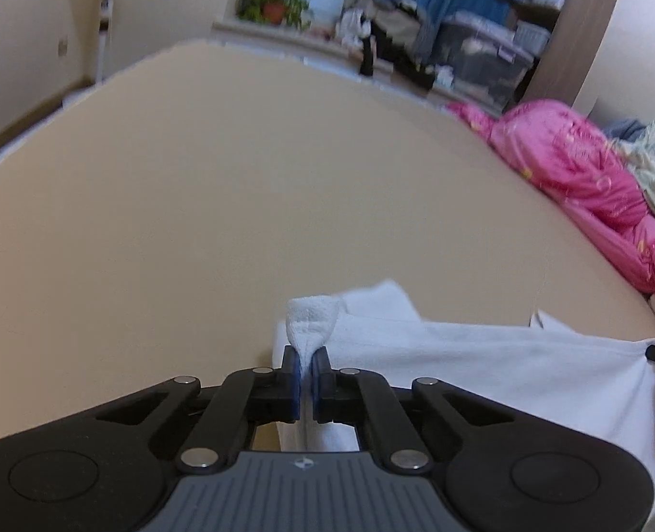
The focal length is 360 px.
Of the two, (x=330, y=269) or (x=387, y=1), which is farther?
(x=387, y=1)

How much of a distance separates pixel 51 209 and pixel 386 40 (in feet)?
6.21

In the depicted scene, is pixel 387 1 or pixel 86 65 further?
pixel 387 1

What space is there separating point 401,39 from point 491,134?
39.06 inches

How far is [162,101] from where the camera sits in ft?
1.78

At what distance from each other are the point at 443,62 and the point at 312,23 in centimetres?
83.7

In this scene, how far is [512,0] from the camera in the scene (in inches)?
69.64

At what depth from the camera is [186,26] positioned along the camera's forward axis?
1.39m

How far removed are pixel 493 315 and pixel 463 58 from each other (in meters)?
1.93

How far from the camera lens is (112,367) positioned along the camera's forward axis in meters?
0.20

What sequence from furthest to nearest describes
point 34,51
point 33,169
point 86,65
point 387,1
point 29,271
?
1. point 387,1
2. point 86,65
3. point 34,51
4. point 33,169
5. point 29,271

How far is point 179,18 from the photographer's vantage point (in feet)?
4.42

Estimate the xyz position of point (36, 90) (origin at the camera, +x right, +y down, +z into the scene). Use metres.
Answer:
(-1.280, -0.788, 1.053)

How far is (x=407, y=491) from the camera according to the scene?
53 millimetres

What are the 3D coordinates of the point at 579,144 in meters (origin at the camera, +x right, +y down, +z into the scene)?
(0.887, -0.418, 0.974)

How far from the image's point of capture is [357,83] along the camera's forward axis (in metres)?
1.15

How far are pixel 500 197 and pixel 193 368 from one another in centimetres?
76.4

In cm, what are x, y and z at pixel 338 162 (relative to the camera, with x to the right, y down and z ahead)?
(1.9, -16.5, 55.9)

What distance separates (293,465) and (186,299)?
0.765 ft

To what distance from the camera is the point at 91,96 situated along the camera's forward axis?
489 mm

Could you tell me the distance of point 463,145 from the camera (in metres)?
1.01

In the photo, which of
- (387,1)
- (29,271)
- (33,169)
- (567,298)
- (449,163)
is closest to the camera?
(29,271)

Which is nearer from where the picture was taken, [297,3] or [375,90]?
[375,90]
